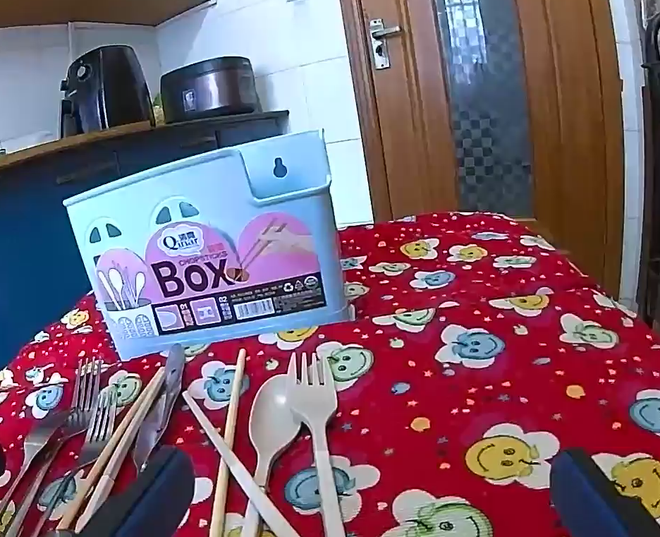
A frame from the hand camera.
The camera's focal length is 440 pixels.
The photo places pixel 582,217 at a depth of 1.25 m.
The distance from the camera to pixel 321,288 comes out to 0.29 m.
Looking through the camera, pixel 359,112 is about 1.41 m away.
The photo places pixel 83,435 at a depth of 0.23 m.
The actual distance between pixel 582,217 and pixel 321,288 is close to 1.29 m.
